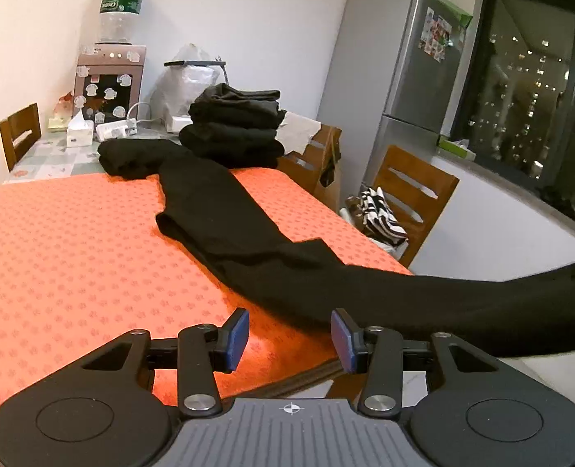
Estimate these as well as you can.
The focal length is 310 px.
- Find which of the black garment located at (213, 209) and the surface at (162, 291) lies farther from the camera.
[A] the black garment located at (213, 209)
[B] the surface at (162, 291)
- [A] the black garment located at (213, 209)
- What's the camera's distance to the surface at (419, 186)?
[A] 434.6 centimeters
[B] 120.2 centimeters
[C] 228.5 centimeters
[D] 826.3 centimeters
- [B] 120.2 centimeters
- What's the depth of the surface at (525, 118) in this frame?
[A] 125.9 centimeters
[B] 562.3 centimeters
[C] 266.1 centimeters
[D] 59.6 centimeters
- [A] 125.9 centimeters
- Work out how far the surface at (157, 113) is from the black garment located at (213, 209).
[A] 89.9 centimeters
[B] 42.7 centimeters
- [A] 89.9 centimeters
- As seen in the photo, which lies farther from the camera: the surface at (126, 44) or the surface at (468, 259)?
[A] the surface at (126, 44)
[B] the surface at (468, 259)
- [B] the surface at (468, 259)
